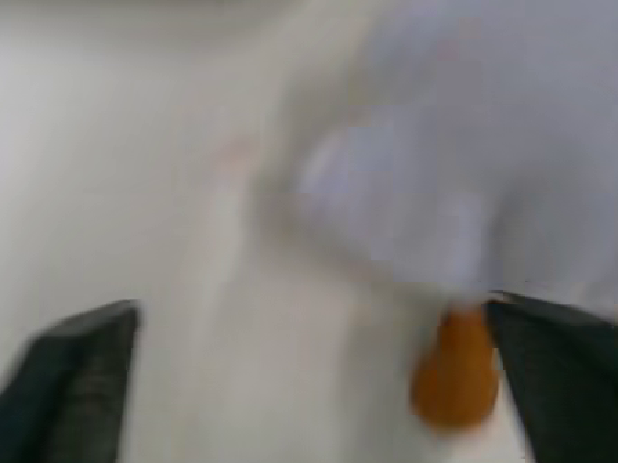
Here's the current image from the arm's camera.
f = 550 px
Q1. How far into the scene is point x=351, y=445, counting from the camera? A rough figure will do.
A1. 14cm

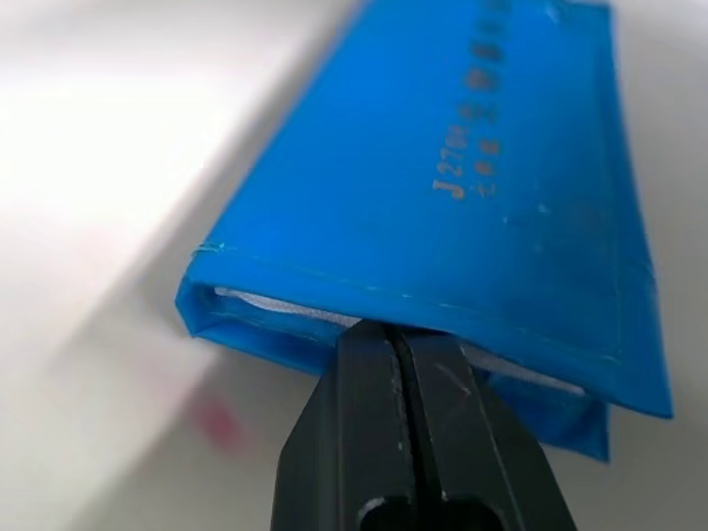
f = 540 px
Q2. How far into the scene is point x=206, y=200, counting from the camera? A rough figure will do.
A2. 14cm

